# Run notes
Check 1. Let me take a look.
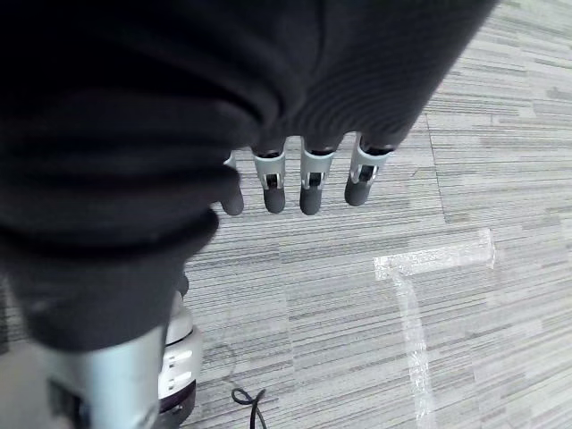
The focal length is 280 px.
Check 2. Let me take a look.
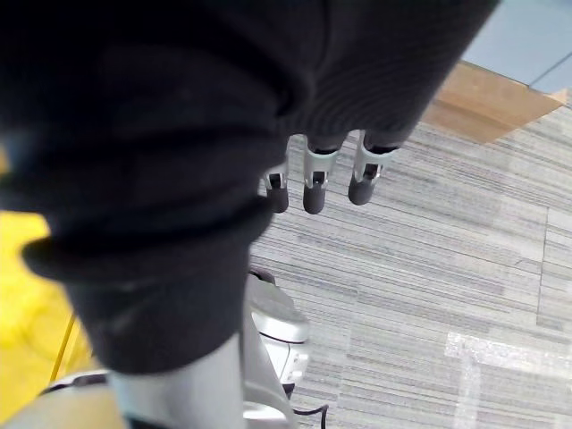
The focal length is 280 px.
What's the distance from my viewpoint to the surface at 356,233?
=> About 68 cm.
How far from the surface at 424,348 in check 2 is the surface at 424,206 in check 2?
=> About 34 cm.
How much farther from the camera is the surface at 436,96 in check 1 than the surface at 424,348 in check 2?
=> 17 cm.
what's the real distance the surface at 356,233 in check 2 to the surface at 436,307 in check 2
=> About 26 cm.
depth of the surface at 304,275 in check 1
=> About 65 cm.
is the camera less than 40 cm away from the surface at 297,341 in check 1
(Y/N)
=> N.
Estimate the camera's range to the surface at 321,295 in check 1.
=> About 65 cm.
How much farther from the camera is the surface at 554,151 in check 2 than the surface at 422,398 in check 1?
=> 12 cm.
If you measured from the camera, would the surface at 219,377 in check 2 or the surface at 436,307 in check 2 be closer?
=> The surface at 219,377 in check 2.
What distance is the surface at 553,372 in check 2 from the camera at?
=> About 69 cm.
